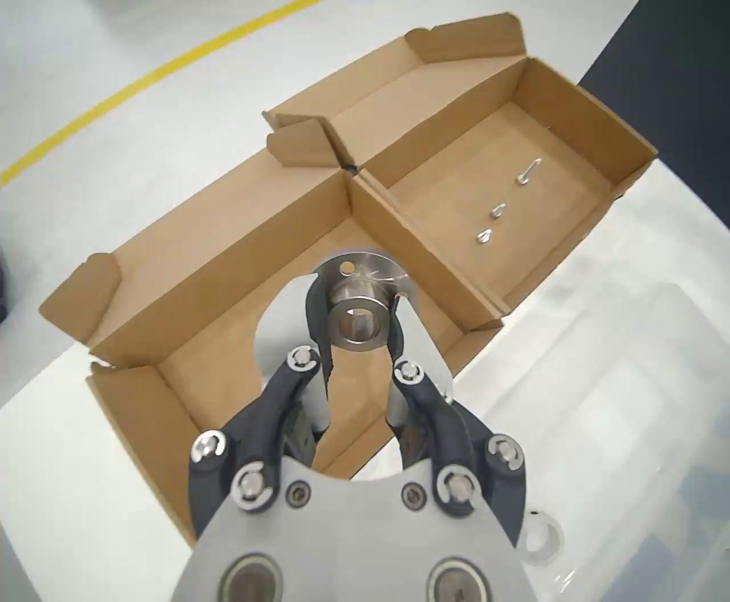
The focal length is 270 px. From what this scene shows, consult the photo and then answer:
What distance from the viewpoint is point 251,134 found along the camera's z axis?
4.088 ft

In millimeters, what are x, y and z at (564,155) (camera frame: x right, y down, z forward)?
(303, -218, 377)

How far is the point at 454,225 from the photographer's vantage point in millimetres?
347

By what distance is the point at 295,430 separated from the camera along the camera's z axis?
0.08m

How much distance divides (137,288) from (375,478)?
332mm

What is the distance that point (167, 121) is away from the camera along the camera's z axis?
124.3cm

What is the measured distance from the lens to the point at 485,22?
14.14 inches

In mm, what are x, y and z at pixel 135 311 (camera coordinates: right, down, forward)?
(-213, 6, 255)

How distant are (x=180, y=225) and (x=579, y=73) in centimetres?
225.3

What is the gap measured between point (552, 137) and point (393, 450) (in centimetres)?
48.6

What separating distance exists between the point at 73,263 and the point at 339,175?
1409 millimetres

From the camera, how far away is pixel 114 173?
1173 millimetres

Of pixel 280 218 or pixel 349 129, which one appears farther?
pixel 349 129

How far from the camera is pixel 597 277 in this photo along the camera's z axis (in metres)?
0.33

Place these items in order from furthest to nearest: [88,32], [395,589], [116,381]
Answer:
[88,32] > [116,381] > [395,589]

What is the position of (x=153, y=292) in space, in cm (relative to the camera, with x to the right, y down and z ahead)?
(-20.4, -1.3, 26.7)

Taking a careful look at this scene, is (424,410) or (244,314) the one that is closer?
(424,410)

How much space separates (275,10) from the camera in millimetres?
1454

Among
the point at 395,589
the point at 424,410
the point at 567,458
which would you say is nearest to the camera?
the point at 395,589

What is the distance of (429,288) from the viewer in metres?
0.31

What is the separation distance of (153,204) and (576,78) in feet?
7.67

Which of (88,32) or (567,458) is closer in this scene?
(567,458)

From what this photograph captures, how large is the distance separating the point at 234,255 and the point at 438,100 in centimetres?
30.7
